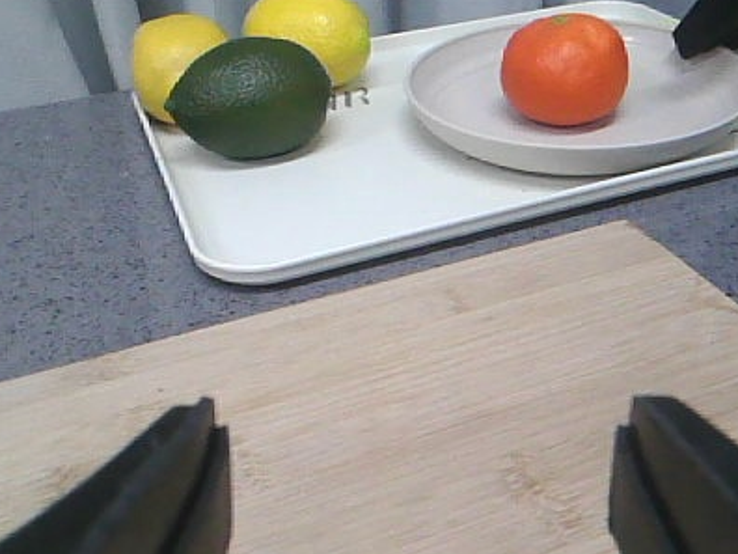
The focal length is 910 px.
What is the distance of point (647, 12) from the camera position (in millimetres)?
665

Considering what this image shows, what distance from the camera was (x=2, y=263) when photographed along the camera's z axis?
441 mm

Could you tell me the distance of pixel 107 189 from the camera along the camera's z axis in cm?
50.0

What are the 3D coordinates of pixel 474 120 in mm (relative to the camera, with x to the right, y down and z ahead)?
(63, -94, 543)

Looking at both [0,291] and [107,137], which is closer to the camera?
[0,291]

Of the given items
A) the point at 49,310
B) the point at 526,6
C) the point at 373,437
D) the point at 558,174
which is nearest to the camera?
the point at 373,437

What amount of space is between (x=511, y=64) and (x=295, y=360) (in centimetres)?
24.2

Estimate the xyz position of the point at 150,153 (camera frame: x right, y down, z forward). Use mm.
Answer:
(-127, -71, 536)

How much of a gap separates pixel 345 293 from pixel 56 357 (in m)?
0.12

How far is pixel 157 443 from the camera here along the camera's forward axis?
104 mm

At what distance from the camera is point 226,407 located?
1.047 feet

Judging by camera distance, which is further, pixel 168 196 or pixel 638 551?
pixel 168 196

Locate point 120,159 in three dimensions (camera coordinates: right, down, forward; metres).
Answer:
(-0.142, -0.067, 0.531)

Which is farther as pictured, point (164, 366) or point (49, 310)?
point (49, 310)

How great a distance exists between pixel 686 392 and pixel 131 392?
0.19 metres

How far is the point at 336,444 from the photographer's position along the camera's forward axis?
0.30m

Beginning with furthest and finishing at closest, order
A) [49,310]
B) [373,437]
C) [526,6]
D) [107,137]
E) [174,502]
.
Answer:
[526,6], [107,137], [49,310], [373,437], [174,502]

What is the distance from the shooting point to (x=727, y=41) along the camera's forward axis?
1.774ft

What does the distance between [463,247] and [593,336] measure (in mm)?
100

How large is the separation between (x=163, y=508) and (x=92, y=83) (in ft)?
1.90

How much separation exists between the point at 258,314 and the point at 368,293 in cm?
5.0

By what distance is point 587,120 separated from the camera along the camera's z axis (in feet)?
1.63

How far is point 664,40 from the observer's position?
1.932 ft
